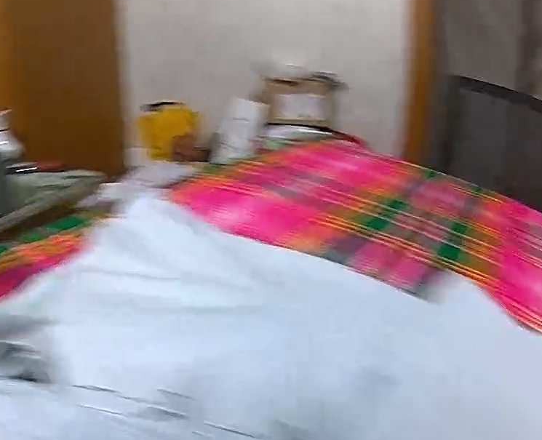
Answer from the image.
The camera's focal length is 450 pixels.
Give me the depth of pixel (399, 127). Use centimetres.
134
For this image, is pixel (97, 154) less than 300 cm away from the camera?
yes
Now find how far pixel (172, 390) is from pixel (248, 227). Use centimetres.
21
Which sits in front relative to the camera, pixel (460, 260) or pixel (172, 390)?
pixel (172, 390)
Which is nearer to the camera, would you say: pixel (336, 310) or pixel (248, 227)?
pixel (336, 310)
Judge whether pixel (312, 38) lies more than 300 cm away from the camera.
no
Distance of pixel (97, 154) relative to pixel (399, 127) in centimetres?
96
How far are pixel (312, 38) and pixel (336, 310) from each other in centimetres?
122
